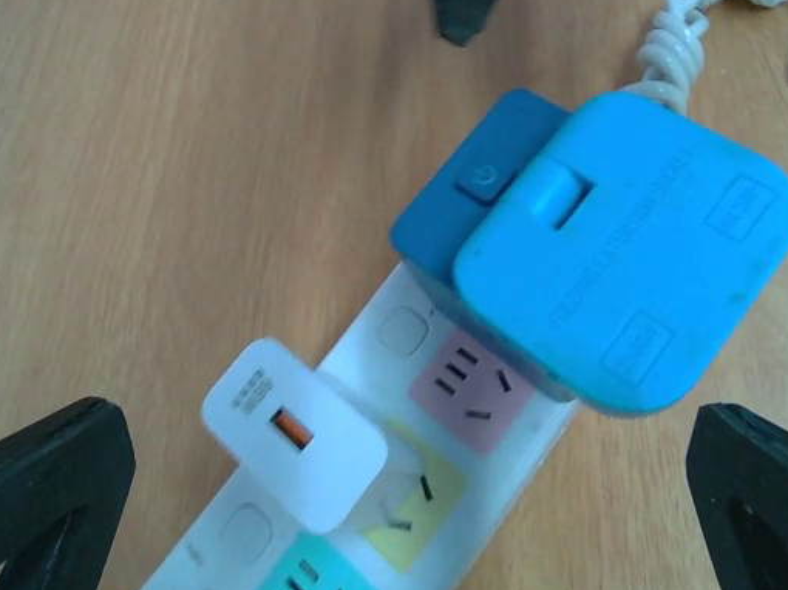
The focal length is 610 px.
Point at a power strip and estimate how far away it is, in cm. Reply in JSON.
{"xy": [482, 428], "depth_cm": 19.3}
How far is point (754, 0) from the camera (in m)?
0.257
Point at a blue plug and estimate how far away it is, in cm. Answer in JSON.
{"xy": [626, 250], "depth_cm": 12.8}
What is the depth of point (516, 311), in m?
0.129
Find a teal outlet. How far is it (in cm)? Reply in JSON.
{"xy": [311, 570], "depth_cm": 18.7}
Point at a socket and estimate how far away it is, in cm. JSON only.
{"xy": [468, 389], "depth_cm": 19.8}
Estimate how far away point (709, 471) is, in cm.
8.9
